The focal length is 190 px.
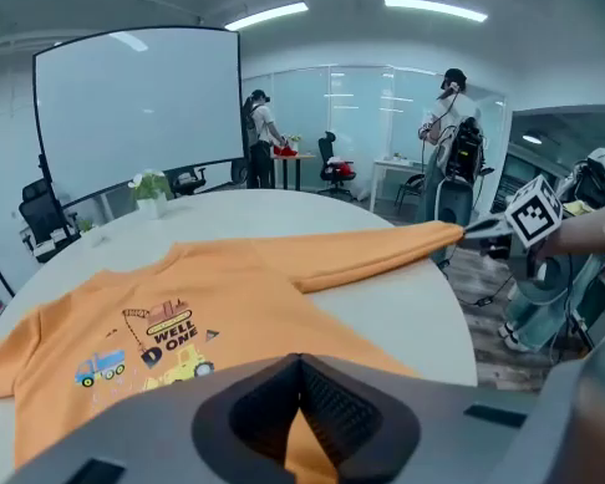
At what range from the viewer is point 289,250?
0.299m

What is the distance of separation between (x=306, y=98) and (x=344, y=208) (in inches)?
143.30

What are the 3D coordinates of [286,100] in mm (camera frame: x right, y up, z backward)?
(-272, 2745, -3208)

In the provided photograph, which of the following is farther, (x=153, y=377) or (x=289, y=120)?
(x=289, y=120)

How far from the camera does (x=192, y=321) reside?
17.7cm

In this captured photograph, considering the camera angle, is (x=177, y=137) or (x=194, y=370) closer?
(x=194, y=370)

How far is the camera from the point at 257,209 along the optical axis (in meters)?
0.523

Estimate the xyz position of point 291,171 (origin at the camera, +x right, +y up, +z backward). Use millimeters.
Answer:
(-189, 1324, -3417)

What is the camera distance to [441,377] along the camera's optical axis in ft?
0.412

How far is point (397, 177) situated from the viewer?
10.126 ft

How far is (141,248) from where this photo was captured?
0.337m

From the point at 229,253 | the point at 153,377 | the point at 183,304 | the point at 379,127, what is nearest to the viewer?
the point at 153,377

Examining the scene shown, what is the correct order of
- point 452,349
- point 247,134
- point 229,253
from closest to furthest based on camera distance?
point 452,349 → point 229,253 → point 247,134

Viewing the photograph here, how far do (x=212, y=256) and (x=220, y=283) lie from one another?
0.067 m

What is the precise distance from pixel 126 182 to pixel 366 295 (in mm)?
1248

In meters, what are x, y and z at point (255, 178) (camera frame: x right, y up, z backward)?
(-0.605, 0.843, -2.390)

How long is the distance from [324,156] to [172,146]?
2709 mm

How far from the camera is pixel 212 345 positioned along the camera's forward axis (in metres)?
0.153

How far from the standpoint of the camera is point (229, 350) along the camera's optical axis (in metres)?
0.149

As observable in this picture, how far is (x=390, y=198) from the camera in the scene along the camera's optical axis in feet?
10.808

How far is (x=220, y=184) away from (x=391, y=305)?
4.598m

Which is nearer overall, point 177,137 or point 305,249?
point 305,249

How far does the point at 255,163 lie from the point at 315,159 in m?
1.624
